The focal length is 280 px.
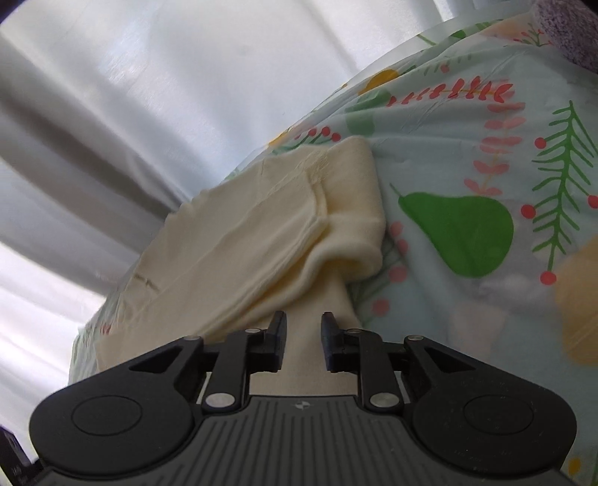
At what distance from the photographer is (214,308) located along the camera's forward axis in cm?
22.2

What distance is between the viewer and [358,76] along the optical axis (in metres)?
0.326

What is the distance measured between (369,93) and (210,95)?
215 mm

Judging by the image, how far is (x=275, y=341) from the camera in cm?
9.5

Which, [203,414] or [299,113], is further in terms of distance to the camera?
[299,113]

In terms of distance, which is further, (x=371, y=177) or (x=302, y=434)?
(x=371, y=177)

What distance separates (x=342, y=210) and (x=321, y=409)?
154 millimetres

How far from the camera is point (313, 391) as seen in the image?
0.496 ft

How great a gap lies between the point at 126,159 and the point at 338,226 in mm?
365

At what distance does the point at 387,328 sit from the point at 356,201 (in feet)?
0.299

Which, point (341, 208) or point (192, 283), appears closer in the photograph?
point (341, 208)

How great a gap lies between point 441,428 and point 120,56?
1.429 feet

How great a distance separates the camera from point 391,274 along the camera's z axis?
16.6 cm

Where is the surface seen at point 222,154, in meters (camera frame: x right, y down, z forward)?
(-0.125, -0.155, 0.402)

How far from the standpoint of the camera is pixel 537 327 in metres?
0.098

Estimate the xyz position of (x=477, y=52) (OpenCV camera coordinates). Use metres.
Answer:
(0.169, -0.195, 0.176)

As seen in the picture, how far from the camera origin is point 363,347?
84 mm

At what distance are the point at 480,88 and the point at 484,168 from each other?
0.088 m

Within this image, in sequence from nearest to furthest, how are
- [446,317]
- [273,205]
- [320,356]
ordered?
[446,317]
[320,356]
[273,205]

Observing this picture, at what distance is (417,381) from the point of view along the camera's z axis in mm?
69

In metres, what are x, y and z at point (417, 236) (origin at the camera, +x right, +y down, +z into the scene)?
(0.071, -0.011, 0.165)

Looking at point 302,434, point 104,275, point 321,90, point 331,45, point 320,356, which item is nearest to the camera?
point 302,434

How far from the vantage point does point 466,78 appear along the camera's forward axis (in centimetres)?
18.2
